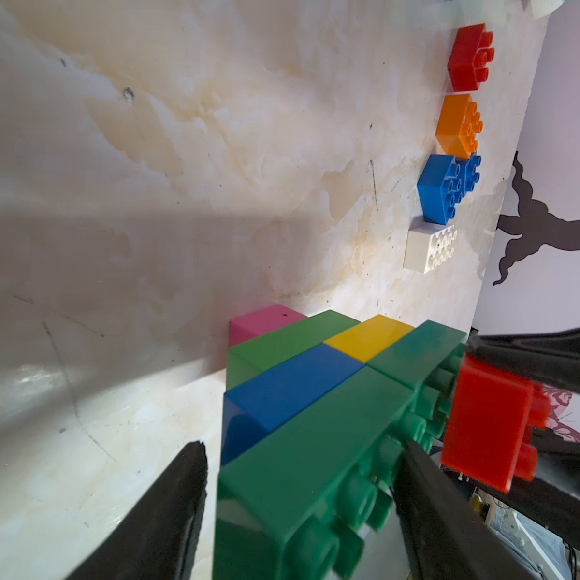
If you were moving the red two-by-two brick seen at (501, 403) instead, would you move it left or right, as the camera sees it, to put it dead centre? Left.
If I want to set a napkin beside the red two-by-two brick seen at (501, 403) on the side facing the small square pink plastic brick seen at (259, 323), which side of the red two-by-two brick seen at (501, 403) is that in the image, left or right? Left.
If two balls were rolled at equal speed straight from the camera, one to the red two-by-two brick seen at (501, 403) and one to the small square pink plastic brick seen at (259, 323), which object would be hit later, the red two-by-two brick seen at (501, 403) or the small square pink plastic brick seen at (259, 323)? The small square pink plastic brick.
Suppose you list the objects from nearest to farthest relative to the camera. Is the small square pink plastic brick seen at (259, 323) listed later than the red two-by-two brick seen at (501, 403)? Yes.
